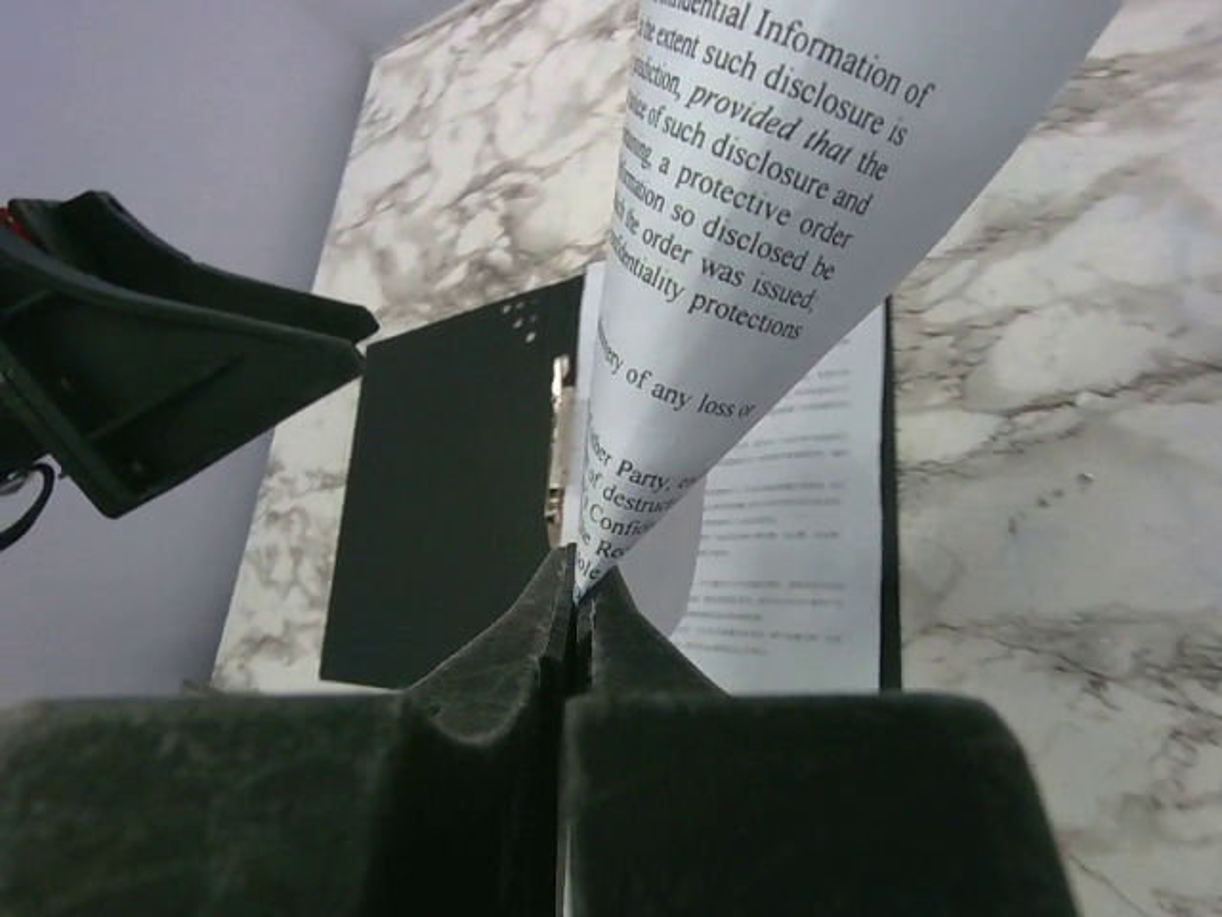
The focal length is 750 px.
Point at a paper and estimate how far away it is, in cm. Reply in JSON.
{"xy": [812, 138], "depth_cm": 8.6}
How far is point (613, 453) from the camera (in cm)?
10.9
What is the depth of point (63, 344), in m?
0.214
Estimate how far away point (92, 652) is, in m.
0.716
